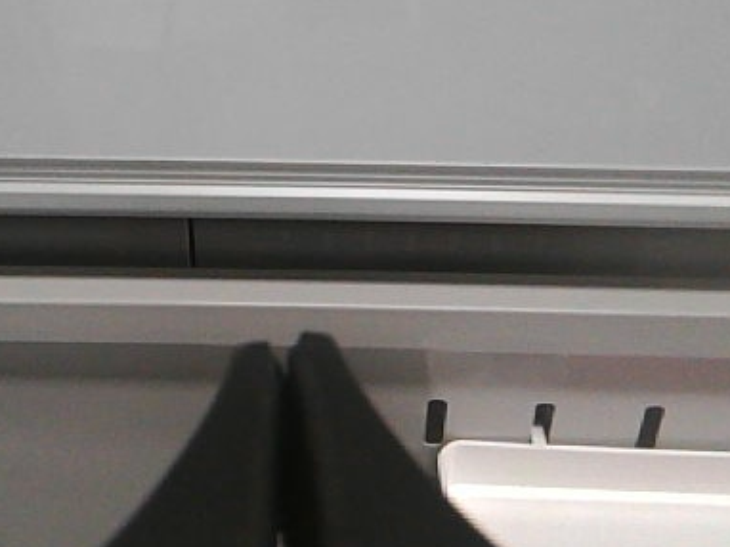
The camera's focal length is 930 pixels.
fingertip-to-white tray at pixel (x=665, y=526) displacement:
right 151 mm; down 198 mm; forward 197 mm
